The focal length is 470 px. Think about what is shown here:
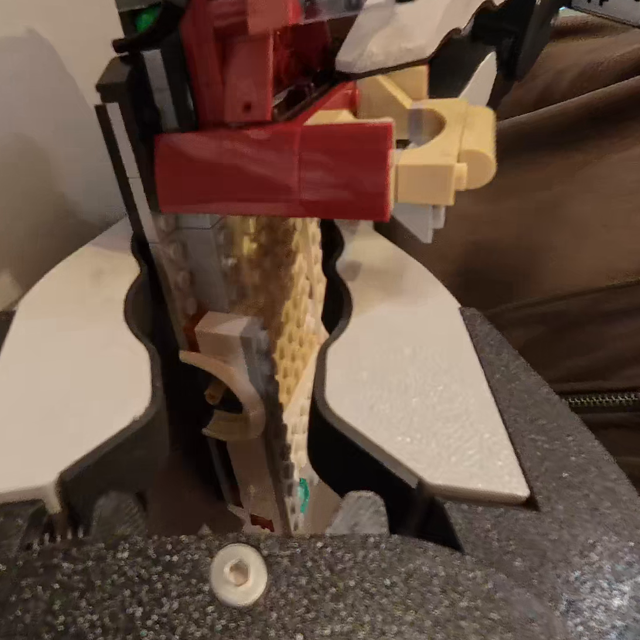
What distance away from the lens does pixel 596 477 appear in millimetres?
74

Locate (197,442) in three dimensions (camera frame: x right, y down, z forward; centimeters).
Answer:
(-4.4, 4.0, 16.2)

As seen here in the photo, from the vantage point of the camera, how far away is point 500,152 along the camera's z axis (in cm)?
32.0

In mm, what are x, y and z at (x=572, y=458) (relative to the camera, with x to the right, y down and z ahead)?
(33, 18, 76)

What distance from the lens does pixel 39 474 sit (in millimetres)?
61

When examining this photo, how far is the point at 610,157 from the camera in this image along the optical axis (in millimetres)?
297

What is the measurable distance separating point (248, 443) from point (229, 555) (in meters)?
0.074

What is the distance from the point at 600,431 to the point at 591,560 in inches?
8.79

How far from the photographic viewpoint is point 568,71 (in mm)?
329

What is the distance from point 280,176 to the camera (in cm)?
8.4

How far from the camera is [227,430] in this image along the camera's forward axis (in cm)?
12.5

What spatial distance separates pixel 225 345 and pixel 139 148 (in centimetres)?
4.7

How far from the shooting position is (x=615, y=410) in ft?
0.855

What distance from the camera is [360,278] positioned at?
0.102m

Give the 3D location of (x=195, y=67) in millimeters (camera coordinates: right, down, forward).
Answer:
(-24, -47, 79)
